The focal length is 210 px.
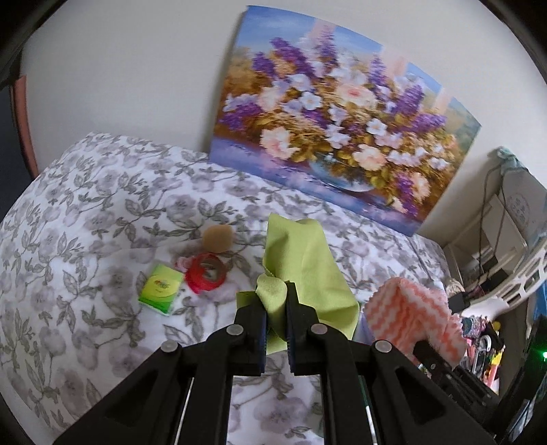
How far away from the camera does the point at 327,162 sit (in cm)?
43.5

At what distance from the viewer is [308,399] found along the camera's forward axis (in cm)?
22.5

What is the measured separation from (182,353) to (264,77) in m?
0.450

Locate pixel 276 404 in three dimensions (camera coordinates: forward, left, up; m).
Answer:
(0.213, -0.005, -0.224)

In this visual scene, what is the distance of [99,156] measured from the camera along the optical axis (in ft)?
1.288

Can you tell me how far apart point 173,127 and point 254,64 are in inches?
11.07

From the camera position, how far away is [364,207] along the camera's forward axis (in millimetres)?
488

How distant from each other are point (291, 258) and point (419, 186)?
1.578ft

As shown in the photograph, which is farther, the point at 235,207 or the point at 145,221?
the point at 235,207

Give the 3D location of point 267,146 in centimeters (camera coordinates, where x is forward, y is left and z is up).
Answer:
(43.5, 1.2, 19.5)

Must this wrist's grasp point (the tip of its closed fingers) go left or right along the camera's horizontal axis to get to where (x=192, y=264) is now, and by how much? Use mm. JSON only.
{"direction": "left", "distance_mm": 110}

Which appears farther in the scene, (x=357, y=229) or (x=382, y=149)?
(x=357, y=229)

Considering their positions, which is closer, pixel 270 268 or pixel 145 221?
pixel 270 268

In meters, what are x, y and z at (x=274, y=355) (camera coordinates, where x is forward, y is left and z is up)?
(0.258, -0.002, -0.166)

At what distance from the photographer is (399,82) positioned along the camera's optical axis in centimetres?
28.3

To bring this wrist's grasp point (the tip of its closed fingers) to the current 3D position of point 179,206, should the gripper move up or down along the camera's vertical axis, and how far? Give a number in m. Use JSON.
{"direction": "up", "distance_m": 0.089}

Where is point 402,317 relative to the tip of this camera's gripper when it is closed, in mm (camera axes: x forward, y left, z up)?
(45, -135, -51)

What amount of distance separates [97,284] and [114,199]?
0.610 feet

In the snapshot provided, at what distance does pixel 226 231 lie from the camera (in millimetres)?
314

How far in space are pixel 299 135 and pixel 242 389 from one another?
0.462m

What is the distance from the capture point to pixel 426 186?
1.355 ft

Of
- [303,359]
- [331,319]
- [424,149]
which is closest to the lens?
[303,359]

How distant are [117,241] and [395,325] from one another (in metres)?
0.416

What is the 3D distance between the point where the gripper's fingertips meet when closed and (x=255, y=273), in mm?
204

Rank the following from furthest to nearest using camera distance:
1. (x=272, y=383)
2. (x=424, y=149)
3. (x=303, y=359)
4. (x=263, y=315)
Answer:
(x=424, y=149) → (x=272, y=383) → (x=263, y=315) → (x=303, y=359)

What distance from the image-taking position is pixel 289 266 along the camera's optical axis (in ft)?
0.394

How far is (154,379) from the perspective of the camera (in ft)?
0.164
